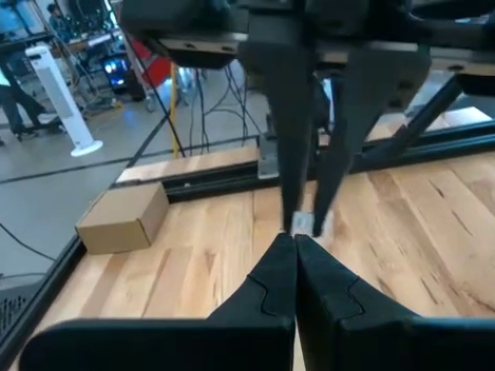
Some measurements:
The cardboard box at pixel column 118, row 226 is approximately 0.132 m in width.
